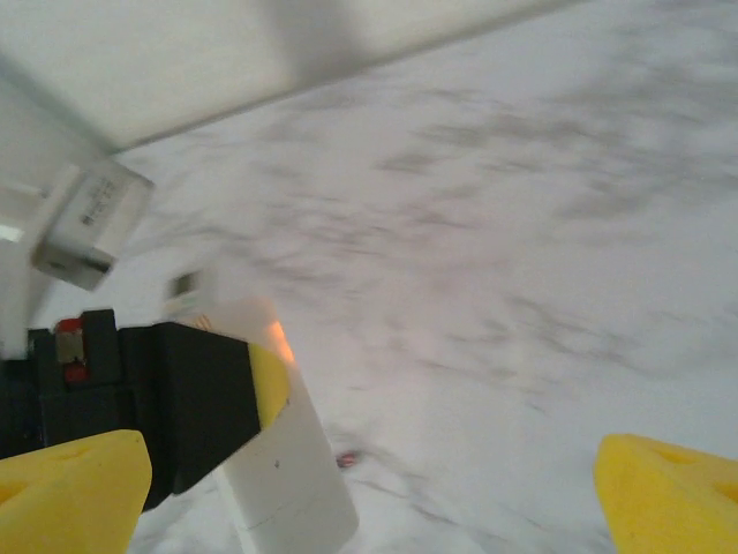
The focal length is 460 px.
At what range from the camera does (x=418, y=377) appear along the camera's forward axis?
35.8 cm

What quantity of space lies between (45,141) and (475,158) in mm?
741

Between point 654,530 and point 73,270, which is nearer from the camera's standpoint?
point 654,530

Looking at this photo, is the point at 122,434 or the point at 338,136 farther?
the point at 338,136

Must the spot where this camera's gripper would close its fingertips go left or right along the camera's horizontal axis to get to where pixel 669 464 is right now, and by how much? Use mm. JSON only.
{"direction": "right", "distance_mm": 49}

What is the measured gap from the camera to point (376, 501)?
1.079ft

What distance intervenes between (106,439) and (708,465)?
10.6cm

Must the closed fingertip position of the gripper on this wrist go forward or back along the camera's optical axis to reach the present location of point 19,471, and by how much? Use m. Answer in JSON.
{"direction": "back", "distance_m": 0.021}

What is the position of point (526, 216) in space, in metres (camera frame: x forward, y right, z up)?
(0.379, 0.132, 0.054)

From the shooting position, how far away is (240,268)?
51.5cm

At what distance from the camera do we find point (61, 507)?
2.73 inches

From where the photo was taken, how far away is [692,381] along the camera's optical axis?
0.903 feet

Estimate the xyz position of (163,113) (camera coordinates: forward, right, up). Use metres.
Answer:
(0.740, -0.338, 0.274)

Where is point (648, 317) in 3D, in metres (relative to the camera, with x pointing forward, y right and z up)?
(0.302, 0.188, -0.025)

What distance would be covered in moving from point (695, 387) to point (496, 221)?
0.187 meters

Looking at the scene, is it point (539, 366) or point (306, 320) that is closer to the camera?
point (539, 366)

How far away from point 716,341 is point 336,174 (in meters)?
0.378

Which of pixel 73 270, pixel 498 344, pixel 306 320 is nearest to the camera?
pixel 73 270

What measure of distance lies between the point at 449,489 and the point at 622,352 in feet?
0.488

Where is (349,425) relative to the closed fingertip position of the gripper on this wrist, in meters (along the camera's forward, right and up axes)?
(0.273, -0.016, -0.080)

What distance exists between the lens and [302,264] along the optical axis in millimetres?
471

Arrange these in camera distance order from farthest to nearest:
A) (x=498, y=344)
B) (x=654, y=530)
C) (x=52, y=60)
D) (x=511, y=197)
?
1. (x=52, y=60)
2. (x=511, y=197)
3. (x=498, y=344)
4. (x=654, y=530)

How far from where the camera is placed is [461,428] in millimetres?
325

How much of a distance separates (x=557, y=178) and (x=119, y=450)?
381 millimetres

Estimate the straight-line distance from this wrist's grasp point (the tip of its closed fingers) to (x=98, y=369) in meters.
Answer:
0.097

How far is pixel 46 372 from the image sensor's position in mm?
130

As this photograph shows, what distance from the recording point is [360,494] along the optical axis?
336 millimetres
